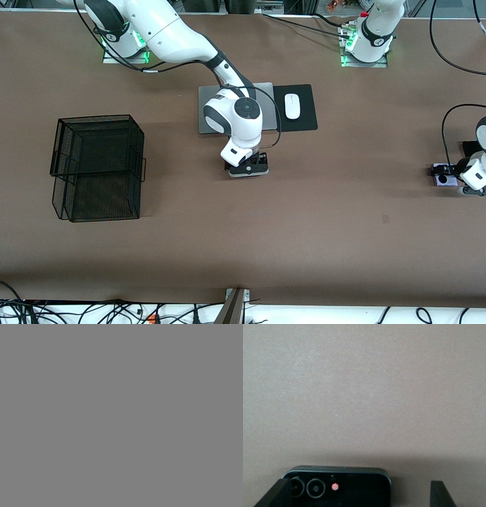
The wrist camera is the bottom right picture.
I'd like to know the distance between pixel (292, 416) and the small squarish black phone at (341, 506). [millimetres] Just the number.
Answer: 71
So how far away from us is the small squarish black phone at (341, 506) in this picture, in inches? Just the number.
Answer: 6.0
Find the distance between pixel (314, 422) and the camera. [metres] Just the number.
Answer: 0.172
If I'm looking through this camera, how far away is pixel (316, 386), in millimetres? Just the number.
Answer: 173
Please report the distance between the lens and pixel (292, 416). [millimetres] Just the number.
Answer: 173
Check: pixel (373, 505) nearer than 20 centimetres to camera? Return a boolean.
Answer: true
